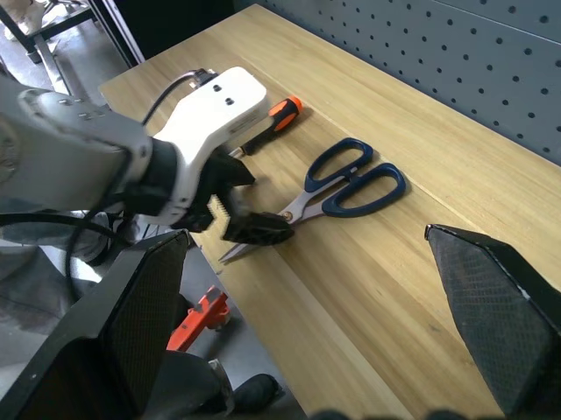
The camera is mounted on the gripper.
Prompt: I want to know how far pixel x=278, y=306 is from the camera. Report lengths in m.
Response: 0.277 m

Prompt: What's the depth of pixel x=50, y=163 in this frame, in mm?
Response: 170 mm

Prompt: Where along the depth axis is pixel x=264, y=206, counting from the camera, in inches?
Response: 13.1 in

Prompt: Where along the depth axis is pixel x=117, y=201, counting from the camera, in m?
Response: 0.204 m

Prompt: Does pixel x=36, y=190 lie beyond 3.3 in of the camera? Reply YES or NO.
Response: YES

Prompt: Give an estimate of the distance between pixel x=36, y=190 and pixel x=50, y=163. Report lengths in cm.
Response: 1.7 cm

